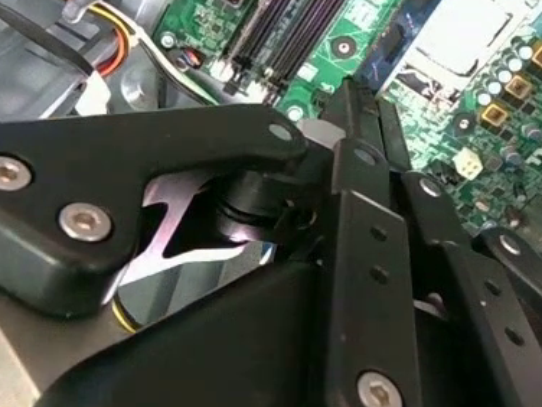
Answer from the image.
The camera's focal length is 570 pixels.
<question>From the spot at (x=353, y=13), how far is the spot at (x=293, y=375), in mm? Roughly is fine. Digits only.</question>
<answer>222</answer>
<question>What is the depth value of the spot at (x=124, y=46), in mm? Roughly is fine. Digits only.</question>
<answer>259</answer>
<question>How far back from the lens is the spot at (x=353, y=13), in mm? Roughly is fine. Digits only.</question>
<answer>261</answer>
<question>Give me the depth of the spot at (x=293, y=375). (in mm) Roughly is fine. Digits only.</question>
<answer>72</answer>
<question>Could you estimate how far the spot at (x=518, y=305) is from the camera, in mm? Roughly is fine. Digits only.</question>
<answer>92</answer>
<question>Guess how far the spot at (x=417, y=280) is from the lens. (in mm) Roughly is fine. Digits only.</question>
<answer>105</answer>
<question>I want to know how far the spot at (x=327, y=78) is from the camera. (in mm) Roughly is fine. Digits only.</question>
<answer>282</answer>
